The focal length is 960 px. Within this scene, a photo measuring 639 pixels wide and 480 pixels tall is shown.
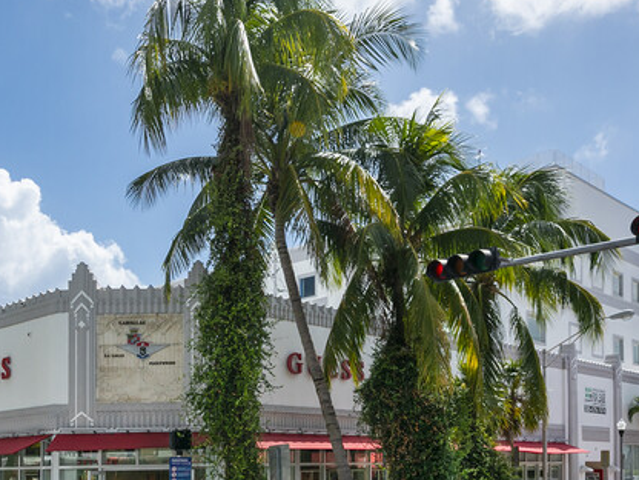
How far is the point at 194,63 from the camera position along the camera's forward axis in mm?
18284

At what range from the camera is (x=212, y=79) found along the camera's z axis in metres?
17.9

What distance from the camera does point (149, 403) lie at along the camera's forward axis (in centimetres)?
2372

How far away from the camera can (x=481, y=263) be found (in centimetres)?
1300

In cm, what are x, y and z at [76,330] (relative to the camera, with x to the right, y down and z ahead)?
(-610, 224, 2357)

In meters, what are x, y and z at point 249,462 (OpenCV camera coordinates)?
(-1.28, 4.06, 17.33)

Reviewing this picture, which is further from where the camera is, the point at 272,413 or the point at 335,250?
the point at 272,413

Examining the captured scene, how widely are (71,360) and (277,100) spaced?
9006mm

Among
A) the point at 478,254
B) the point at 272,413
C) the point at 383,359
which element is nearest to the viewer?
the point at 478,254

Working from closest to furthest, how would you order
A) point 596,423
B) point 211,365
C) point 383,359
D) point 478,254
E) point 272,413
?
point 478,254
point 211,365
point 383,359
point 272,413
point 596,423

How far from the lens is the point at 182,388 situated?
2392cm

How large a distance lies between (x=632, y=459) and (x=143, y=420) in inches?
1167

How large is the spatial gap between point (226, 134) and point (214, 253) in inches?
95.3

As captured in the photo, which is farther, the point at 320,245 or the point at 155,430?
the point at 155,430

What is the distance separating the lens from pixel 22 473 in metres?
24.5

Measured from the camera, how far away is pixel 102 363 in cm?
2374

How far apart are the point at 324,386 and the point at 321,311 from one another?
25.8 ft

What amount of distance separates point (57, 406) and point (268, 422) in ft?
18.1

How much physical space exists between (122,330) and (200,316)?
23.2 ft

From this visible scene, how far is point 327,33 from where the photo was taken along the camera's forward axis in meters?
17.7

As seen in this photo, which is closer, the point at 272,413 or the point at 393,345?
the point at 393,345

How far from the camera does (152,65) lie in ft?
58.3

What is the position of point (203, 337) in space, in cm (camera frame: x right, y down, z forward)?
(-214, 179, 1751)
